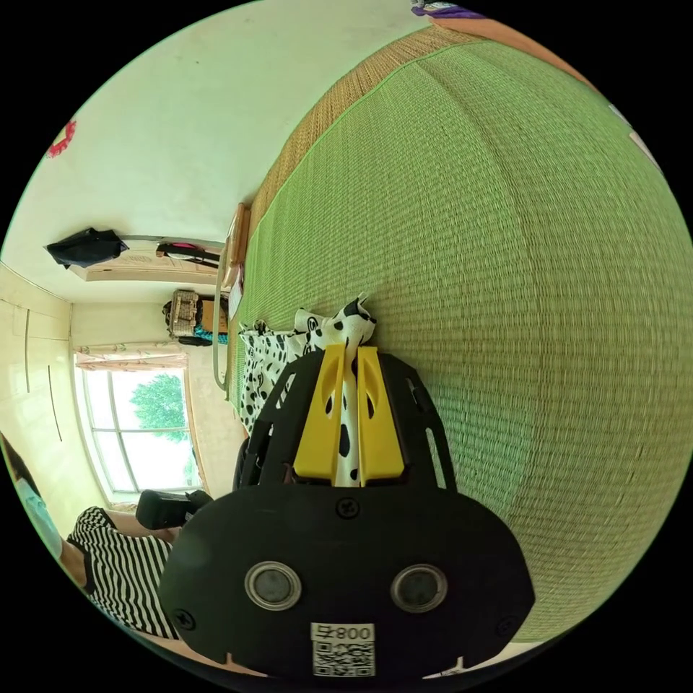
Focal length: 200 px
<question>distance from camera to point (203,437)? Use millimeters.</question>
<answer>~2833 mm</answer>
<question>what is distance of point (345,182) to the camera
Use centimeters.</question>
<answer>~24 cm</answer>
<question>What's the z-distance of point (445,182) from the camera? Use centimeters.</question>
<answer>~12 cm</answer>
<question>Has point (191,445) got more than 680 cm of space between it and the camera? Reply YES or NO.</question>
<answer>NO</answer>
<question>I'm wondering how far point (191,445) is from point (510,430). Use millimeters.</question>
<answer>~4340 mm</answer>
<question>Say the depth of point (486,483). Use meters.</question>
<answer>~0.10 m</answer>
